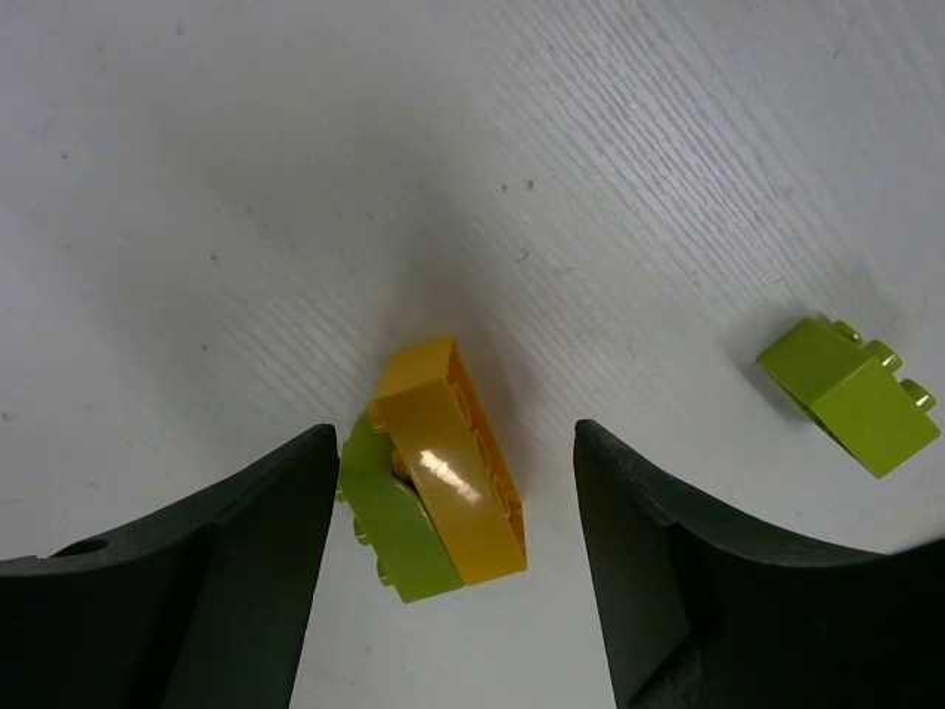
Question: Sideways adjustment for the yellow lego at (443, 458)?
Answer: 0.3 centimeters left

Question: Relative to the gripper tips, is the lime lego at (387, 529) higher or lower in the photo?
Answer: lower

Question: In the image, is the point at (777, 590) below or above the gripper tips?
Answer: below

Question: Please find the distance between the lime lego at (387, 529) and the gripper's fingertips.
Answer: 3.6 centimeters

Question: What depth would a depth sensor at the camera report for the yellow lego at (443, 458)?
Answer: 15.2 centimeters

